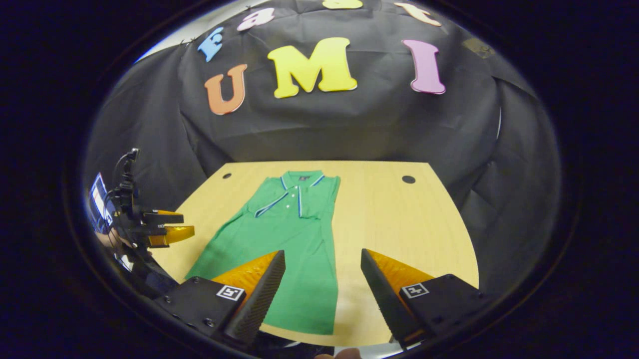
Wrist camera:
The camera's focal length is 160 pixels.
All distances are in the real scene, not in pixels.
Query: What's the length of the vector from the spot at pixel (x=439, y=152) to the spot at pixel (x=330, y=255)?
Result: About 680 millimetres
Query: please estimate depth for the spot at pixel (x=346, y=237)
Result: About 375 millimetres
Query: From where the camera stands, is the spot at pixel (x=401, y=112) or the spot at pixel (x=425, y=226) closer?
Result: The spot at pixel (x=425, y=226)
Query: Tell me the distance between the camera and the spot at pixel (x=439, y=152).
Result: About 578 millimetres
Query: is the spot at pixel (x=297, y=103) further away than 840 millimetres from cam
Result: No
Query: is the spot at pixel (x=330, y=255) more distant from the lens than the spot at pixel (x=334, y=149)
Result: No
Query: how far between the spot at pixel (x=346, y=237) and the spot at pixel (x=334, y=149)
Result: About 468 millimetres
